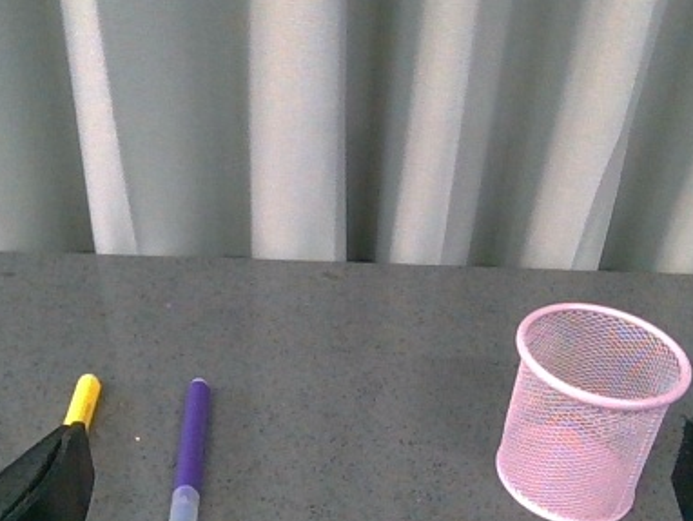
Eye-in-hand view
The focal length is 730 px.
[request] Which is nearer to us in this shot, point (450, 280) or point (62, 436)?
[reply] point (62, 436)
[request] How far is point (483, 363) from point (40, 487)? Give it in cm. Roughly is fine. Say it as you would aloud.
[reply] forty-nine centimetres
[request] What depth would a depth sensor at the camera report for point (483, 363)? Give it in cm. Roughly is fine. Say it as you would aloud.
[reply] fifty-five centimetres
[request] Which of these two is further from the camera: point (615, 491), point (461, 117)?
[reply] point (461, 117)
